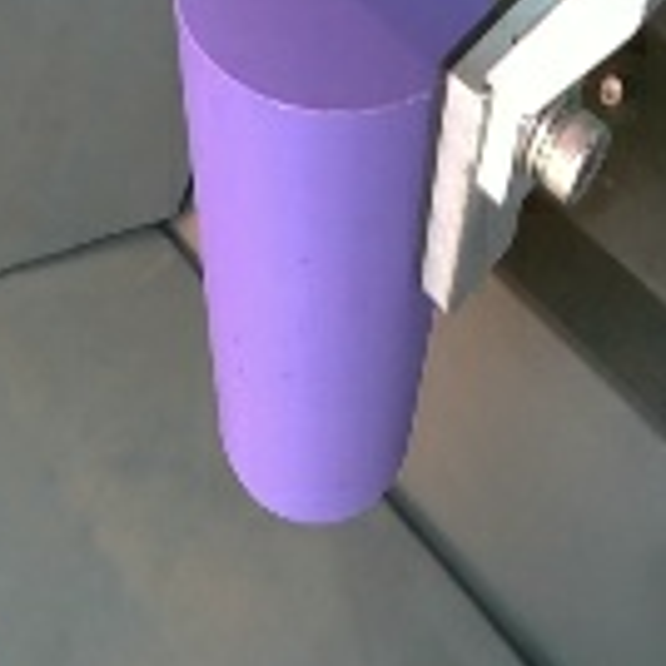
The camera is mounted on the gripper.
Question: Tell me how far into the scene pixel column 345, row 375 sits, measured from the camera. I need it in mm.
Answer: Around 146 mm.

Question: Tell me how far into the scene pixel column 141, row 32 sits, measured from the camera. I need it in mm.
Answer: Around 435 mm.

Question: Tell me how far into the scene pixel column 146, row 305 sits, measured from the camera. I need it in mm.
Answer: Around 473 mm.

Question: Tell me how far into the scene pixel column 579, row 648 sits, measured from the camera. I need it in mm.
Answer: Around 385 mm.

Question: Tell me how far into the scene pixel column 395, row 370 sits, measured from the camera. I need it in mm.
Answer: Around 152 mm.

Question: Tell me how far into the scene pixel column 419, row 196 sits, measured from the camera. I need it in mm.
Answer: Around 121 mm.

